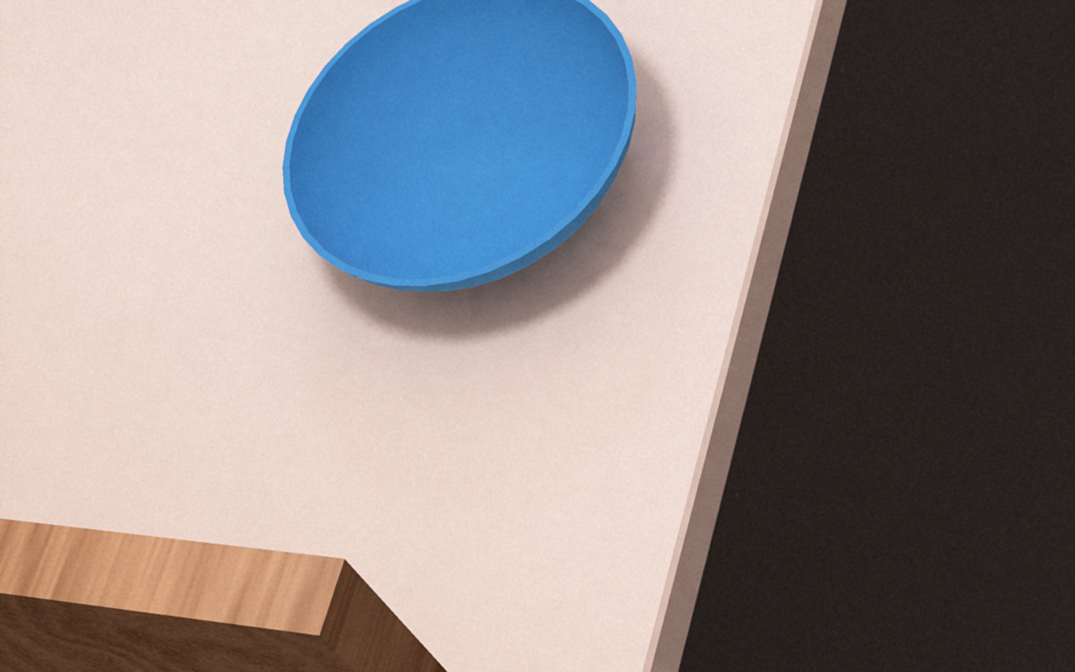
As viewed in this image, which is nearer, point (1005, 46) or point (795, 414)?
point (795, 414)

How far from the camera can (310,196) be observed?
0.882m

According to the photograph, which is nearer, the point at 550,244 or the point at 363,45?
the point at 550,244

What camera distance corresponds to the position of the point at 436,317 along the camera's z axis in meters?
0.866

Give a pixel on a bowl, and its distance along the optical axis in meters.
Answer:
(459,139), 0.903 meters

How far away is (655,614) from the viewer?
0.768 meters

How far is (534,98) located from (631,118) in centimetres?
7.5

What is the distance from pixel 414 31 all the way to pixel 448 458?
186mm

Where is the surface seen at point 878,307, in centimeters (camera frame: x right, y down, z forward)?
(22.9, -1.9, 152.6)

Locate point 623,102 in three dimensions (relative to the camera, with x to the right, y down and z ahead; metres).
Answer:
(0.033, -0.088, 0.859)

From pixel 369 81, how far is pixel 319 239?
0.083 m

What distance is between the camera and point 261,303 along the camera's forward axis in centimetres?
89.8

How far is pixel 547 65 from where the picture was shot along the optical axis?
2.947ft

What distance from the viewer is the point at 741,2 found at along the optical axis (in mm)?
897

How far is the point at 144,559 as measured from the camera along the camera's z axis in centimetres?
56.2

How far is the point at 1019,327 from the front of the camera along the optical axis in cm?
148.3

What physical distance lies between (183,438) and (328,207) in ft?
0.345

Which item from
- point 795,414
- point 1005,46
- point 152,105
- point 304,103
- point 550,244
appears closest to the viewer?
point 550,244
